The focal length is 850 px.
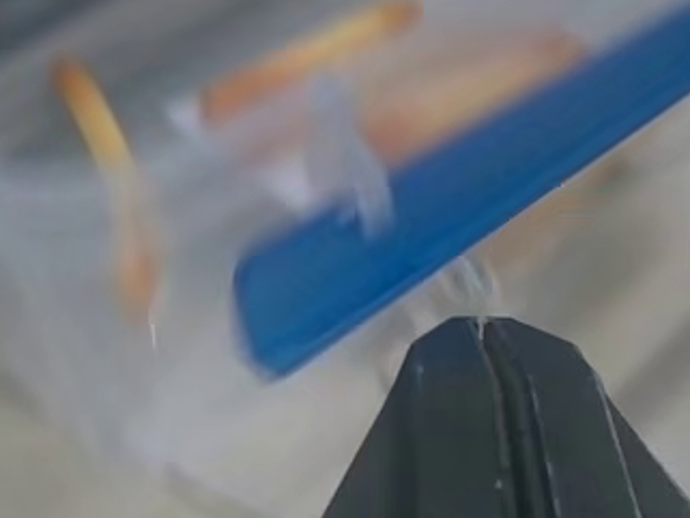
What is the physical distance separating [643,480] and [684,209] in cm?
18.9

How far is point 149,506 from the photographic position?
172mm

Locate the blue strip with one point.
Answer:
(510, 162)

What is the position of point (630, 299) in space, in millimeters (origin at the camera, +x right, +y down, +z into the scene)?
(73, 10, 211)

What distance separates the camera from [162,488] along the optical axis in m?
0.174

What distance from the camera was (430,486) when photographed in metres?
0.063

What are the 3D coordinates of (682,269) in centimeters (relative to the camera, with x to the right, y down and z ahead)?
(9.0, 0.3, 21.9)

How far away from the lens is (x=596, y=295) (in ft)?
0.693

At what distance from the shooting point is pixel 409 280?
0.445ft

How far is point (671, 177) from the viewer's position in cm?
24.6

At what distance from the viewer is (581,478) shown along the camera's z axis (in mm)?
63

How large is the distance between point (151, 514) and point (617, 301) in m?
0.121

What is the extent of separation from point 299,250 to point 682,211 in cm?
14.8

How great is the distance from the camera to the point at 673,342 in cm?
20.1
